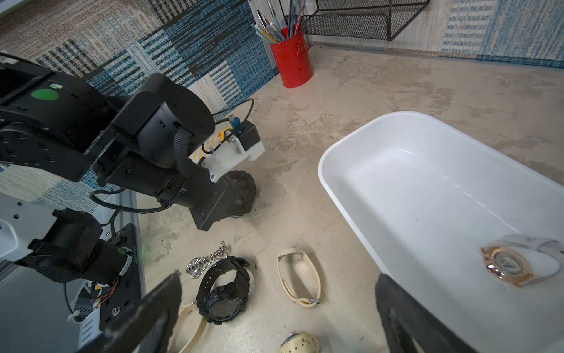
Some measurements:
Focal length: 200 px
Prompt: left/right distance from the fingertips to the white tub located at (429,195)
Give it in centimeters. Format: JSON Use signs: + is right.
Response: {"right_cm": 20.3}

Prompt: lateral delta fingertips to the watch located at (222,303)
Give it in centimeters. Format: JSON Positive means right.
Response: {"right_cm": -7.3}

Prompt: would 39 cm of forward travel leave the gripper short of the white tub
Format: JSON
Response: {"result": false}

